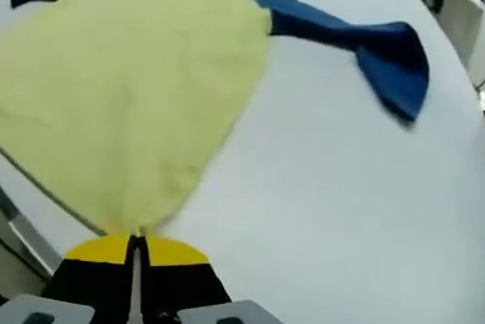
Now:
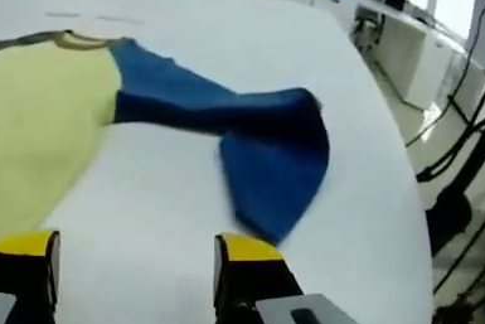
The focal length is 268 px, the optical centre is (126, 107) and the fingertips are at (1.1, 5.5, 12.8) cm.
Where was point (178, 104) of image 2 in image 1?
[324, 25]
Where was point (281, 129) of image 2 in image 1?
[394, 50]
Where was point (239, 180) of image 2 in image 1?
[378, 79]
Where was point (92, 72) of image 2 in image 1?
out of view
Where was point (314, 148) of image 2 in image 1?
[417, 65]
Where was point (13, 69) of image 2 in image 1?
out of view
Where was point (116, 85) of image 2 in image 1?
[261, 9]
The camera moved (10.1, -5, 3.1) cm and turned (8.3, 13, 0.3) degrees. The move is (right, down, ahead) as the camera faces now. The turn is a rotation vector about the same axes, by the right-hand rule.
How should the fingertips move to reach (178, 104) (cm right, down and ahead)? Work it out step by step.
Same point in image 1: (324, 25)
Lens distortion: too large to triangulate
Depth ≈ 23.6 cm
Right of the camera = (x − centre x) × depth ÷ focal length = (178 − 126) × 23.6 ÷ 268 = 4.6 cm
Down from the camera = (y − centre y) × depth ÷ focal length = (104 − 107) × 23.6 ÷ 268 = -0.3 cm
From the fingertips = (right, down, depth) − fingertips = (4.6, -0.3, 23.6) − (1.1, 5.5, 12.8) = (3.5, -5.8, 10.8) cm
Would closing now pinch that exact spot? no
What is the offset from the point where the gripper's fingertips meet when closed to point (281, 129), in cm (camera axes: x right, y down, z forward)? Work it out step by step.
Same point in image 1: (394, 50)
Lens distortion: too large to triangulate
Depth ≈ 20.2 cm
Right of the camera ≈ 13.3 cm
Down from the camera ≈ 1.9 cm
From the fingertips = (right, down, depth) − fingertips = (13.3, 1.9, 20.2) − (1.1, 5.5, 12.8) = (12.2, -3.6, 7.4) cm
Would closing now pinch that exact spot? no
